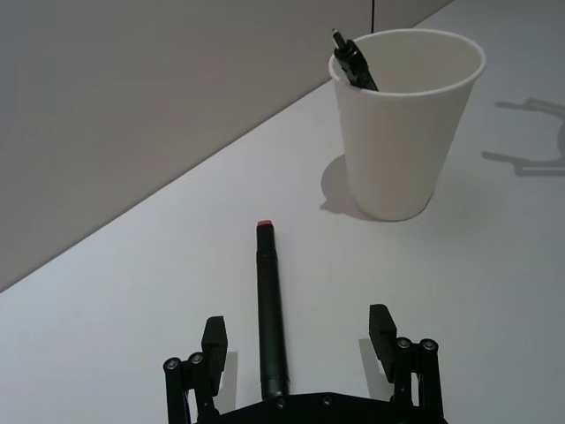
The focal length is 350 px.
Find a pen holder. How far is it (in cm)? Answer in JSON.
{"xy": [406, 124], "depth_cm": 19.4}
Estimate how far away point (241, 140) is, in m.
0.370
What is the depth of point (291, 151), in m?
0.351
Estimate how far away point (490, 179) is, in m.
0.291
